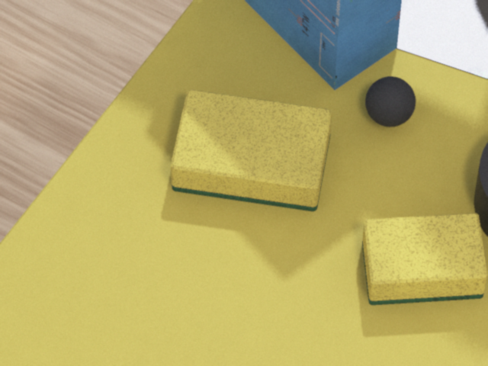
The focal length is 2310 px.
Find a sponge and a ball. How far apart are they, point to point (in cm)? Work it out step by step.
Sponge: pixel (251, 150), depth ≈ 177.1 cm
Ball: pixel (390, 101), depth ≈ 179.4 cm
Offset across the image ≈ 11.5 cm
Depth offset = 179.4 - 177.1 = 2.3 cm
Straight-line distance = √(offset across the image² + depth offset²) = √(11.5² + 2.3²) = 11.7 cm
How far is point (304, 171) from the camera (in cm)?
176.1
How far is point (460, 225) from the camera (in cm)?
173.7
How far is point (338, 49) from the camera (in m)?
1.795
